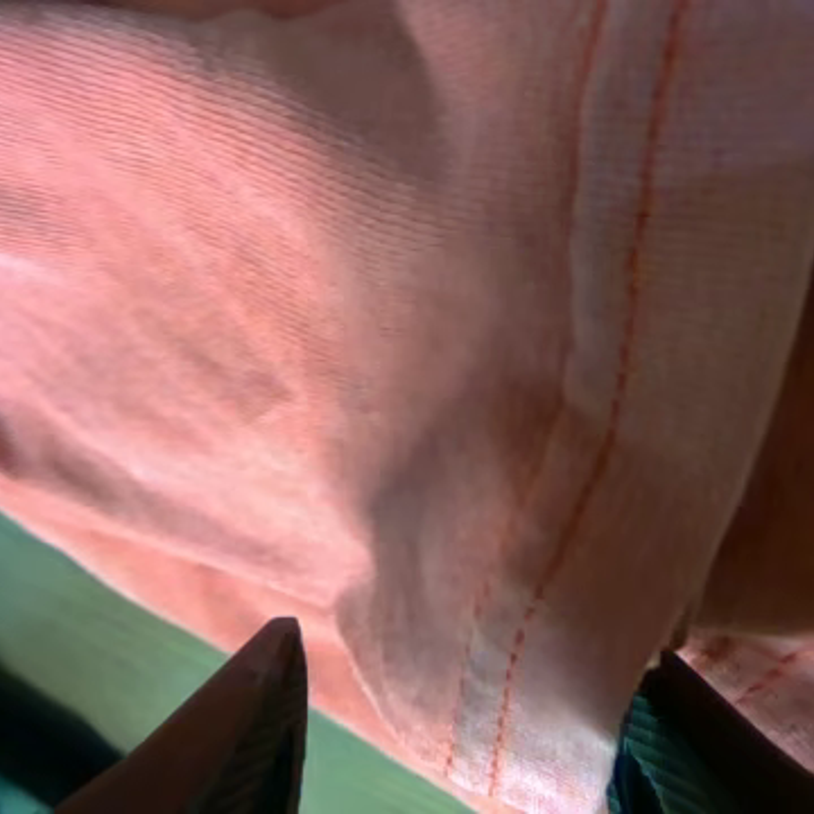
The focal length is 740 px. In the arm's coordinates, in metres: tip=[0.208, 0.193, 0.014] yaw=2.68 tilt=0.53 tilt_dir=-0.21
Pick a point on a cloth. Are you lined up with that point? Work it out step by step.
Cloth: pixel (304, 283)
Where the gripper would land: (444, 673)
Offset right in the image ≈ -0.021 m
Offset up in the image ≈ 0.047 m
Image right, in the arm's axes = (cos(yaw), sin(yaw)) = (cos(2.68), sin(2.68)) = (-0.895, 0.445)
Image up, in the arm's axes = (-sin(yaw), cos(yaw)) = (-0.445, -0.895)
Move = offset right × image right + offset up × image up = -0.021 × (-0.895, 0.445) + 0.047 × (-0.445, -0.895) = (-0.002, -0.051) m
New position = tip + move = (0.208, 0.193) + (-0.002, -0.051) = (0.206, 0.142) m
Length of the move = √((-0.002)² + (-0.051)²) = 0.051 m
Lined up (within 0.02 m)? 0.051 ≥ 0.02, so no
